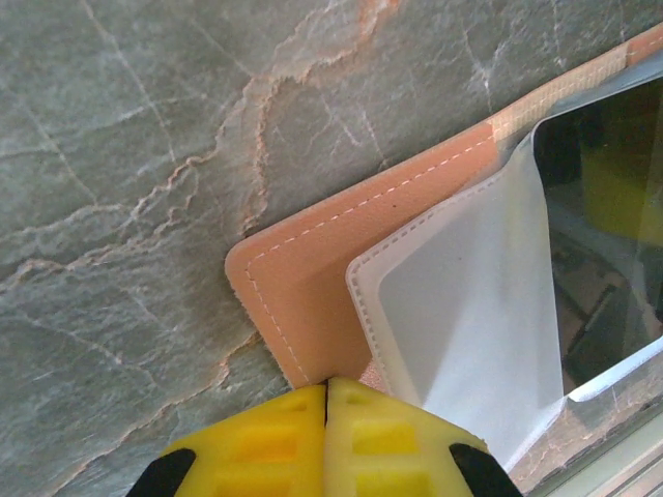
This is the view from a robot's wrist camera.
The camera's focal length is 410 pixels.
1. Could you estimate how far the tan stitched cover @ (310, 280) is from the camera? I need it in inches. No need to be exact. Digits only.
3
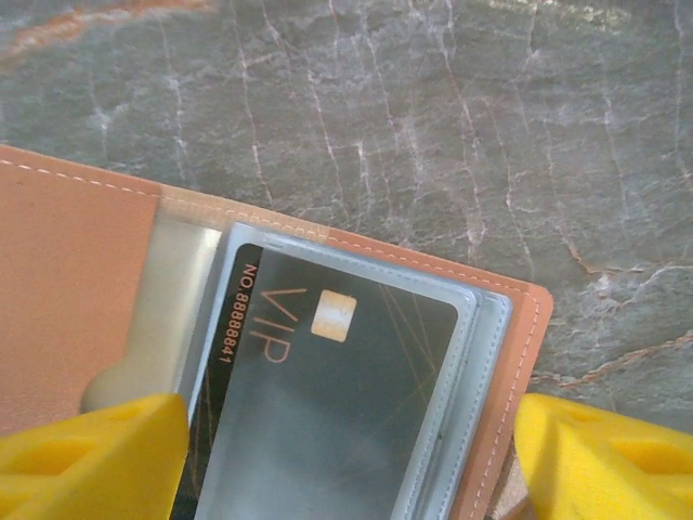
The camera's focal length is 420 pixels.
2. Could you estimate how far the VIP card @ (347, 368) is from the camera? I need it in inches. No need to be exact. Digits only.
4
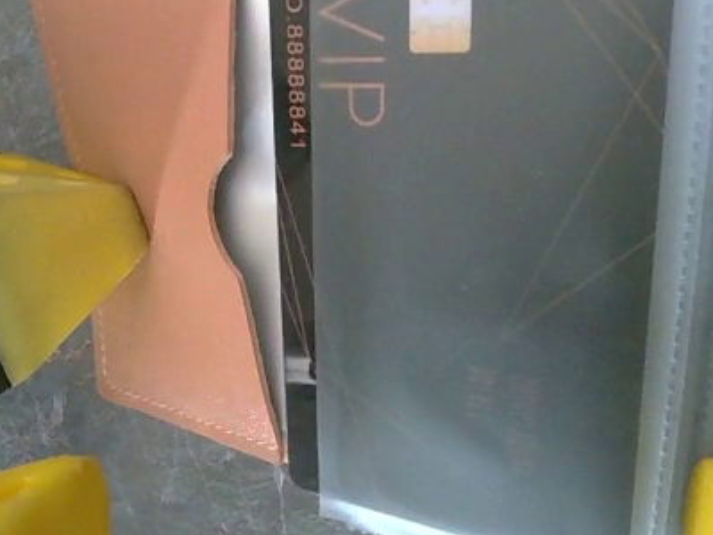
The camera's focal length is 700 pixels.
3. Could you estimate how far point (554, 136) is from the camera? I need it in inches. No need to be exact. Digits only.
3
